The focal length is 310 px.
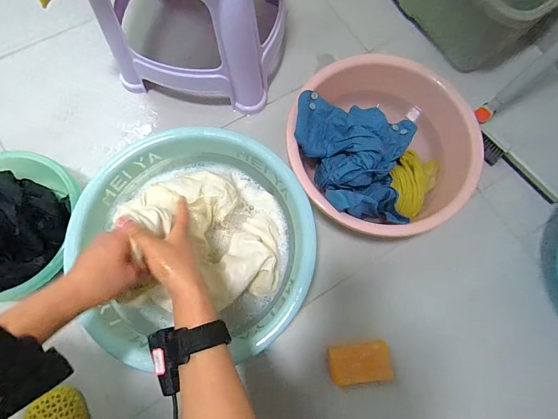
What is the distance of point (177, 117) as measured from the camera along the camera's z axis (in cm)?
67.1

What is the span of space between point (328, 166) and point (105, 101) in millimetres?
502

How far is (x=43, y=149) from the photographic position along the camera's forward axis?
2.074 feet

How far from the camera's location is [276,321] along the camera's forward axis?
45.8 cm

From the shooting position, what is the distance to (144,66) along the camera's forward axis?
1.963ft

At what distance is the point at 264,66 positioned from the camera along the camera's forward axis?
0.614 meters

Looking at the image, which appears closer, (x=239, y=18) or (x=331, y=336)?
(x=239, y=18)

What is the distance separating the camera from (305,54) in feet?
2.307

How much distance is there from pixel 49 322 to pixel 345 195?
0.392 m

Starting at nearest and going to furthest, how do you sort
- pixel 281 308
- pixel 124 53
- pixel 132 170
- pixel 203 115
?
1. pixel 281 308
2. pixel 132 170
3. pixel 124 53
4. pixel 203 115

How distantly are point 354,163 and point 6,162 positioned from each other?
0.615 meters

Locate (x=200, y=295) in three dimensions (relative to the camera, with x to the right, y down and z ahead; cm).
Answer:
(-8.5, 9.4, 33.3)

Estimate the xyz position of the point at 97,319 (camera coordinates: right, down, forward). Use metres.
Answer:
(-0.258, 0.156, 0.434)

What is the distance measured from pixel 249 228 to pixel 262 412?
30.9cm

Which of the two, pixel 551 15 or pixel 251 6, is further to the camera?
pixel 551 15

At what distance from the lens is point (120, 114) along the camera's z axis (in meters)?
0.652

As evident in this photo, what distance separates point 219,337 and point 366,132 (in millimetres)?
395

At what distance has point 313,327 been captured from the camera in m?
0.558

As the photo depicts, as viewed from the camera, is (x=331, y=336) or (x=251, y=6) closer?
(x=251, y=6)

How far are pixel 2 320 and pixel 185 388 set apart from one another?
0.169 meters

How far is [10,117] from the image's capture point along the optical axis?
2.140 ft

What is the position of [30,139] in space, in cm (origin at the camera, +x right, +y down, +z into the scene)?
(-51.9, -14.7, 63.9)

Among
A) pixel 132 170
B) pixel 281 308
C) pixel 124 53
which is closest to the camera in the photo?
pixel 281 308
